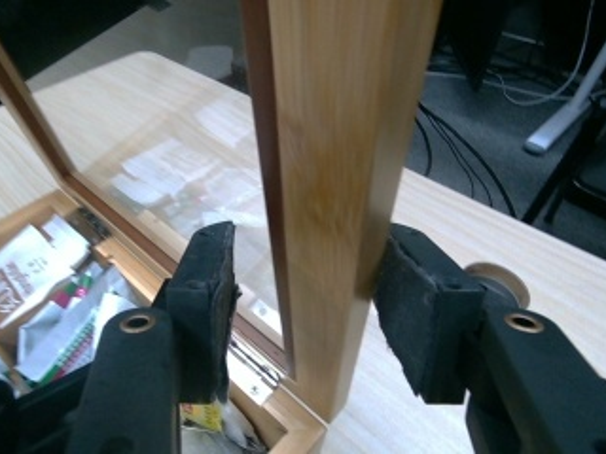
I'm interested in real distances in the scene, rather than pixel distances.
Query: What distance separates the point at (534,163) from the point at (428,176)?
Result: Close to 39 centimetres.
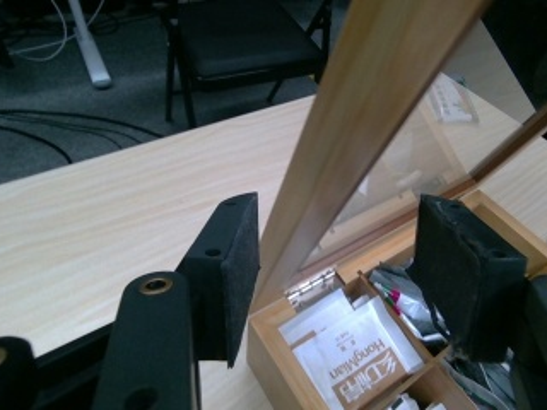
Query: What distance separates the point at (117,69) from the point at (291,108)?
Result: Close to 146 centimetres.
